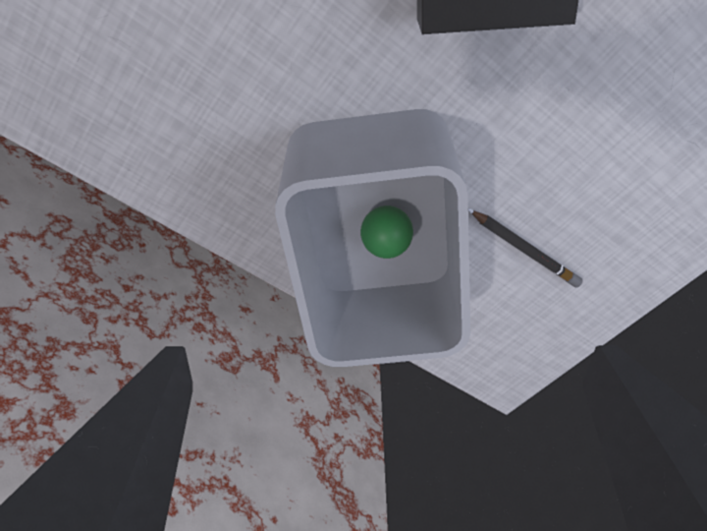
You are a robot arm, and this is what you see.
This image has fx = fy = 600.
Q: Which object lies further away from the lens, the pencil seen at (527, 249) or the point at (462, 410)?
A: point at (462, 410)
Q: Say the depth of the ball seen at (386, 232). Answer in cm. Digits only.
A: 43.2
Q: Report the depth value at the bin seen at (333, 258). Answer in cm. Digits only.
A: 49.1
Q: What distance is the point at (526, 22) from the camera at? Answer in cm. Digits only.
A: 34.9
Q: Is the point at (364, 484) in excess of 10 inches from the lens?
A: yes
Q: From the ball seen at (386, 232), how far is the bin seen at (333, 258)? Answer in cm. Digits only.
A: 7.3
